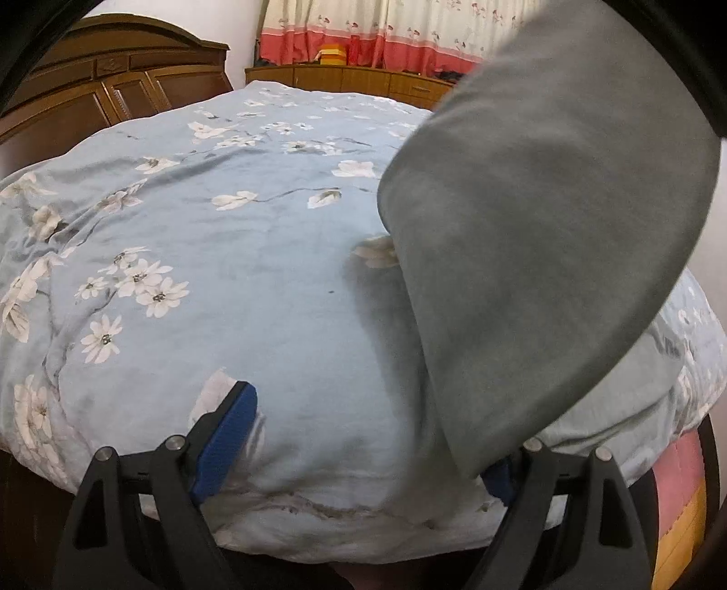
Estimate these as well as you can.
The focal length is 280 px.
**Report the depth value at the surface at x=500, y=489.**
6.2 cm

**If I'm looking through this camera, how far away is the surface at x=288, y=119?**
58.5 cm

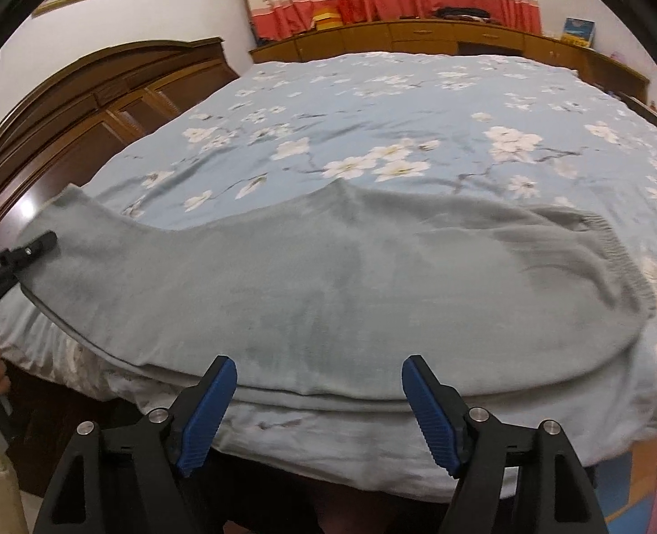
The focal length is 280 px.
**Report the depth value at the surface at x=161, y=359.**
19.2 cm

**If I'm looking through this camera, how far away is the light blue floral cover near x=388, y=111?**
45.9 cm

